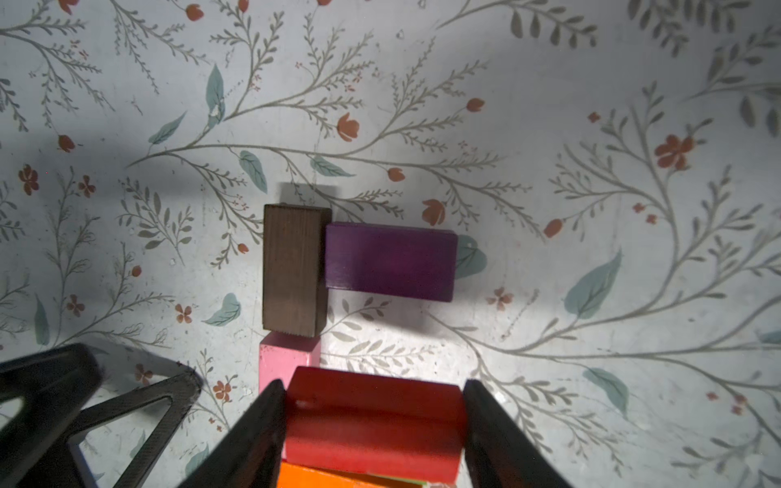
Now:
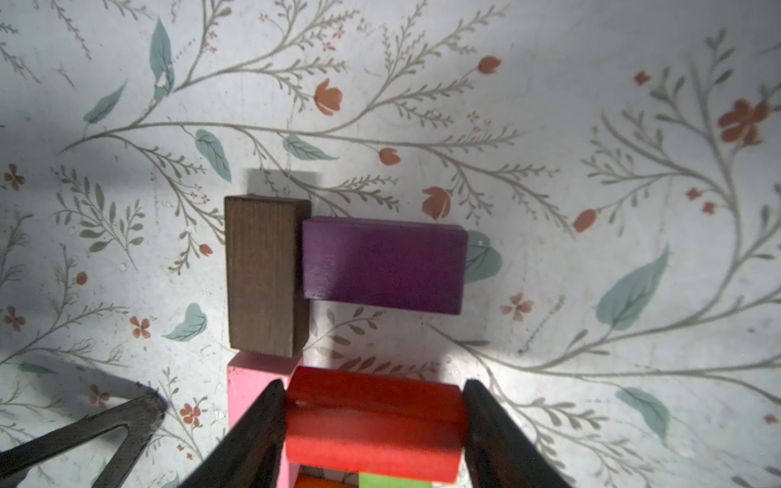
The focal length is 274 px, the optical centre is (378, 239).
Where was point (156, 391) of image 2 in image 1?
[194, 369]
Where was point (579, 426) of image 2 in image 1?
[553, 402]
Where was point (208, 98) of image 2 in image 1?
[252, 126]
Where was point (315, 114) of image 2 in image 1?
[337, 140]
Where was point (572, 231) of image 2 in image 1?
[543, 236]
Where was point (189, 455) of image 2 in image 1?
[219, 427]
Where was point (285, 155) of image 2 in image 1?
[312, 172]
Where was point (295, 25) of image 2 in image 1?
[323, 72]
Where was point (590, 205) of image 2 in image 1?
[557, 216]
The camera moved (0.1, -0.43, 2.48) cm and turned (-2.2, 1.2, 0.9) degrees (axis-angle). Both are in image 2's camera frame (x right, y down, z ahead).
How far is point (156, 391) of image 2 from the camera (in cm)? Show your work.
Match in image 1: (194, 369)
Lens distortion: small, but non-square pixels can throw off triangulation
Estimated depth: about 14.4 cm
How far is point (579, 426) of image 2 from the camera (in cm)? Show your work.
Match in image 1: (553, 402)
Lens distortion: small, but non-square pixels can throw off triangulation
Estimated depth: about 11.1 cm
